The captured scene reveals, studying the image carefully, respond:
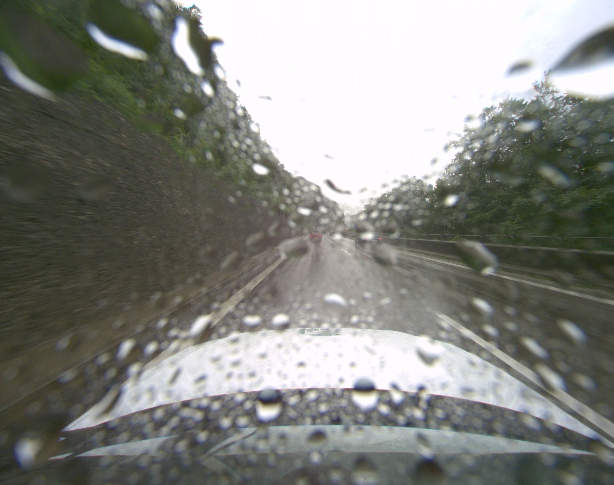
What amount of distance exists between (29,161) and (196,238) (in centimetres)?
444

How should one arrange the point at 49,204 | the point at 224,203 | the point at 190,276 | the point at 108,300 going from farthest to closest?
1. the point at 224,203
2. the point at 190,276
3. the point at 108,300
4. the point at 49,204

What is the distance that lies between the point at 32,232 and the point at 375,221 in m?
68.6

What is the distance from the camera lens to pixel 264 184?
59.2 m

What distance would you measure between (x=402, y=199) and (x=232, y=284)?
60172 millimetres

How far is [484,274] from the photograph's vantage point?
875cm

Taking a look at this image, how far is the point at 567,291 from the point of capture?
6.24 meters

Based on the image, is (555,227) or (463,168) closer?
(555,227)

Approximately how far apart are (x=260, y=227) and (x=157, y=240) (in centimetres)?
1190

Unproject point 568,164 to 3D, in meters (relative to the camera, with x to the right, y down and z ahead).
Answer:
(23.81, -6.99, 22.71)

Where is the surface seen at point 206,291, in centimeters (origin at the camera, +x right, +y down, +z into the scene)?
(-233, 111, 624)

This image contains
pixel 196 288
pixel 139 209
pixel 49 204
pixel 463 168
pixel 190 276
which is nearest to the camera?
pixel 49 204

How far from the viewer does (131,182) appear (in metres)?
5.56

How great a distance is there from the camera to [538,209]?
1554 centimetres

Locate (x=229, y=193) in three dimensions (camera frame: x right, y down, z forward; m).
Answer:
(-3.86, -2.45, 13.19)

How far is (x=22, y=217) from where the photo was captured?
3.44m

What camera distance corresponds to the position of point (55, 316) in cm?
355

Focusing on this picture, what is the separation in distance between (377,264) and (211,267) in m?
15.5

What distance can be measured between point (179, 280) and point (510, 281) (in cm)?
904

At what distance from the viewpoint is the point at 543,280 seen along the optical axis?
7798mm

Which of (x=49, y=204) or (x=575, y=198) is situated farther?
(x=575, y=198)

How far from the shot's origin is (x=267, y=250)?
59.0 ft
